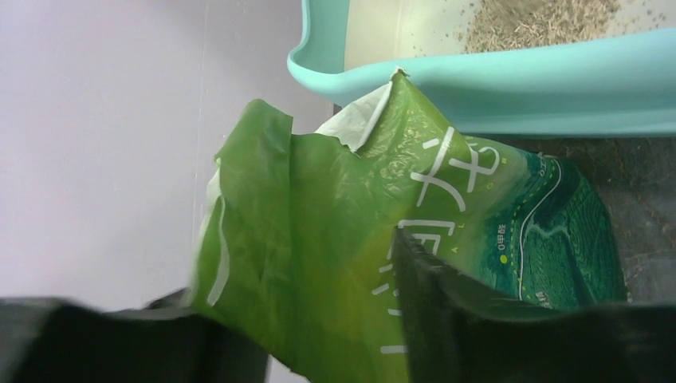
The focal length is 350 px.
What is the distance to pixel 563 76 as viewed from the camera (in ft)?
0.577

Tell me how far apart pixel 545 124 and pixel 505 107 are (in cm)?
2.7

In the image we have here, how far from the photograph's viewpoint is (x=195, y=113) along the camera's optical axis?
0.550m

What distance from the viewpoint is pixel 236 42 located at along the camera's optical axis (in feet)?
1.918

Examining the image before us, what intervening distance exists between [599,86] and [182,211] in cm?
53.5

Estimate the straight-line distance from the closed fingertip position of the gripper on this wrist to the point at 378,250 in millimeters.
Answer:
20

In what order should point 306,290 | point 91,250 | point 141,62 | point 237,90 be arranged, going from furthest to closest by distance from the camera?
point 237,90, point 141,62, point 91,250, point 306,290

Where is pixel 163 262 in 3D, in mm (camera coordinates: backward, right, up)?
(-521, -273, -107)

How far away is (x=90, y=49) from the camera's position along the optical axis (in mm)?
486

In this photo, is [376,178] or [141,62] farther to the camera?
[141,62]

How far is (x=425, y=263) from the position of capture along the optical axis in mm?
102

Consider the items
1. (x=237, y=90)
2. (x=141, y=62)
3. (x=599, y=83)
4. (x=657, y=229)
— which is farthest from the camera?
(x=237, y=90)

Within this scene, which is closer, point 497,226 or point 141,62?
point 497,226

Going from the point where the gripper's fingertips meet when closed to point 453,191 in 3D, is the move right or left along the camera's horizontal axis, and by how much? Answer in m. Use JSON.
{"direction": "right", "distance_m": 0.055}

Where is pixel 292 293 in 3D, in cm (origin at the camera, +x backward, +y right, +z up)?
(-13.7, -2.0, -4.0)

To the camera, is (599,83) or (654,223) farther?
(654,223)

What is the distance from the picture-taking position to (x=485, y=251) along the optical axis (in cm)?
19.2

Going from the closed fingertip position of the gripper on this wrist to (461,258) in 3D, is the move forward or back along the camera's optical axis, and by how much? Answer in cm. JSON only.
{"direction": "forward", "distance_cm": 3.4}

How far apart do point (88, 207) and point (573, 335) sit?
22.99 inches

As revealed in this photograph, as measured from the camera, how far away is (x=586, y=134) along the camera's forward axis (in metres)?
0.197

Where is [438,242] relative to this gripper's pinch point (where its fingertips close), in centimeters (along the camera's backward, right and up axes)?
(-2.4, 4.9, -0.6)

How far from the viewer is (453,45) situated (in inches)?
15.80

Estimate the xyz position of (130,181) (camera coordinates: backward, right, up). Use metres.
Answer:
(-0.504, -0.314, 0.016)

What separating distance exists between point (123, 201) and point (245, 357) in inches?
20.12

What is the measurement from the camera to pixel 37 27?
459mm

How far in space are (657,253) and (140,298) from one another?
0.592 metres

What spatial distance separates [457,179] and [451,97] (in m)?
0.092
